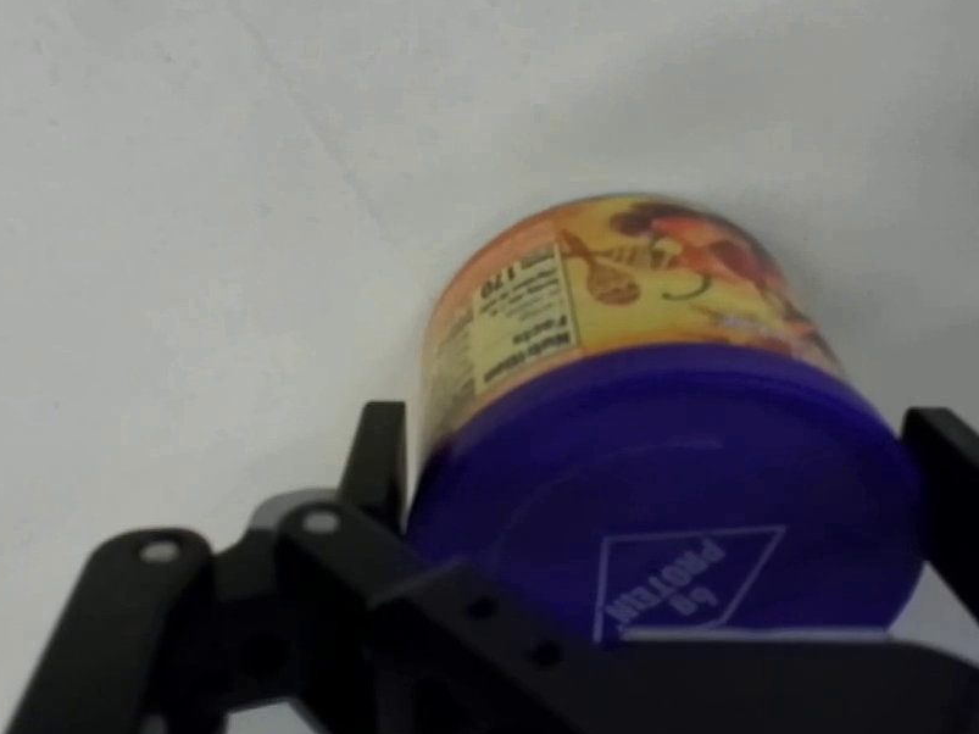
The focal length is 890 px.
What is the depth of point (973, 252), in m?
0.189
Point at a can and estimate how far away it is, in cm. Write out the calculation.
Pixel: (669, 476)
Edge pixels: (420, 428), (869, 405)
Apparent span = sqrt((869 - 420)^2 + (428 - 405)^2) = 450 px
Real span ≈ 7.2 cm
Distance = focal length * real span / apparent span = 890 * 7.2 / 450 = 14.2 cm
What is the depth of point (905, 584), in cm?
15.1
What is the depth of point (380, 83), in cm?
16.6
